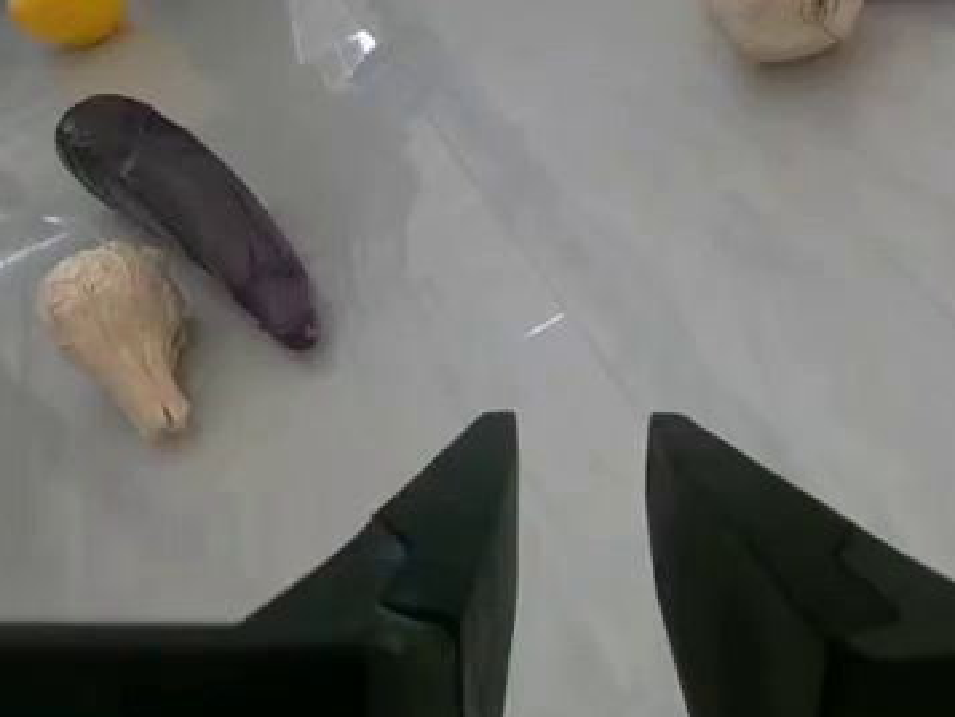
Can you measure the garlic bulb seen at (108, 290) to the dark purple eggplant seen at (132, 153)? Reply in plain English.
Straight-line distance, the garlic bulb seen at (108, 290) to the dark purple eggplant seen at (132, 153): 6.6 centimeters.
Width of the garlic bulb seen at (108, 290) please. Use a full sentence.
From the image, the width of the garlic bulb seen at (108, 290) is estimated at 3.3 centimeters.
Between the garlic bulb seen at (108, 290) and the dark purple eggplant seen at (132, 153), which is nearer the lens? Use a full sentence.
Weighing the dark purple eggplant seen at (132, 153) against the garlic bulb seen at (108, 290) for camera distance, the nearer is the garlic bulb.
